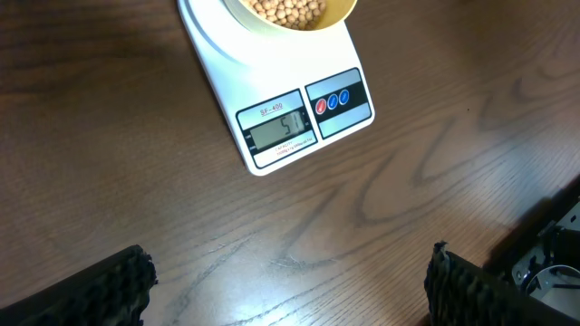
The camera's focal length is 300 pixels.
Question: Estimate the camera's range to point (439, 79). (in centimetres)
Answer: 38.1 centimetres

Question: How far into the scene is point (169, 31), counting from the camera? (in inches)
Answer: 10.2 inches

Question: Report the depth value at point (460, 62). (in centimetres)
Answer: 39.8 centimetres

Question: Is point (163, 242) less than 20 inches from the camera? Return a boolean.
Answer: true

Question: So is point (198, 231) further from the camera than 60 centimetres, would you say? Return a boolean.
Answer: false

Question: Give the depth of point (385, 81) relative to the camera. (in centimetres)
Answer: 34.7 centimetres

